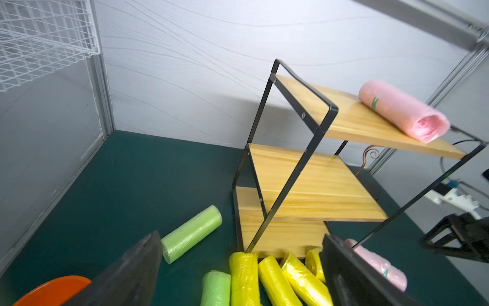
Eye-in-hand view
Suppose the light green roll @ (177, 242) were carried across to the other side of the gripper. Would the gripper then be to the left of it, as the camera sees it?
yes
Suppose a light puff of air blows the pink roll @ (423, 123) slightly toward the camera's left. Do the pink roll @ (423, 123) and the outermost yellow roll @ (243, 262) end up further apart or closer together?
closer together
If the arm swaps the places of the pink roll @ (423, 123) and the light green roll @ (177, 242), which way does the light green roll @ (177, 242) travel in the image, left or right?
right
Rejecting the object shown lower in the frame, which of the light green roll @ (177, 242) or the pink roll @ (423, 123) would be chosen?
the pink roll
